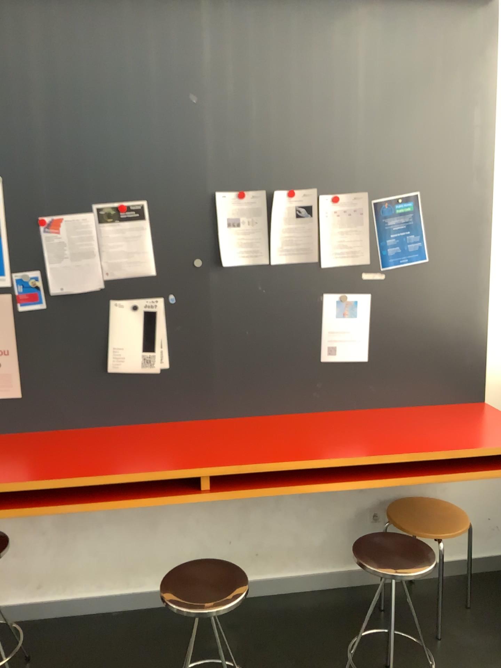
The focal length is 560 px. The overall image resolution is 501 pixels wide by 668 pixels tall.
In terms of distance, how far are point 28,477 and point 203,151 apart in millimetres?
1379

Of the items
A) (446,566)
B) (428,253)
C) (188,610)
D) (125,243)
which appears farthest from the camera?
(446,566)

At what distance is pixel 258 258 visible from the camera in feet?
7.68

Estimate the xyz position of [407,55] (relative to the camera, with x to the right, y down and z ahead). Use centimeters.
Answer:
(65, -111, 231)

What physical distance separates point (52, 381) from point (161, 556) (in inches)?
37.4

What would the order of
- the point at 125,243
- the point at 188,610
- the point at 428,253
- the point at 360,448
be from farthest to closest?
1. the point at 428,253
2. the point at 125,243
3. the point at 360,448
4. the point at 188,610

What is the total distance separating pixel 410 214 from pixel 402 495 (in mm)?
1304

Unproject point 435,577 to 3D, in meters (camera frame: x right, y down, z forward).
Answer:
(0.84, 1.12, 2.53)

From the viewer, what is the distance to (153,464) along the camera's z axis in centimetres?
197

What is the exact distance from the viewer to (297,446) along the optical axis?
2.13 m

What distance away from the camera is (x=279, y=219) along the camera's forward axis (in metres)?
2.32

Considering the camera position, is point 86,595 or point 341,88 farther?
point 86,595

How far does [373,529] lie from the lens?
8.68ft

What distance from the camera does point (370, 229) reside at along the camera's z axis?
2.39 metres

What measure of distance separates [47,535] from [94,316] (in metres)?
1.01

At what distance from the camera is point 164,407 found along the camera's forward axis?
93.4 inches

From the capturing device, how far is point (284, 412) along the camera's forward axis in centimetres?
244

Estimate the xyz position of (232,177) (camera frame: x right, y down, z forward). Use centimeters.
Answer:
(-7, -61, 229)

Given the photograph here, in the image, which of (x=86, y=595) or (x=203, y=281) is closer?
(x=203, y=281)

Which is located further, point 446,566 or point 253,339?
point 446,566

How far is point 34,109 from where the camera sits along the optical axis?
2143mm

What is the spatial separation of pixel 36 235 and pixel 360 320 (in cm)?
138

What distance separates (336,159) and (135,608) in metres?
2.18
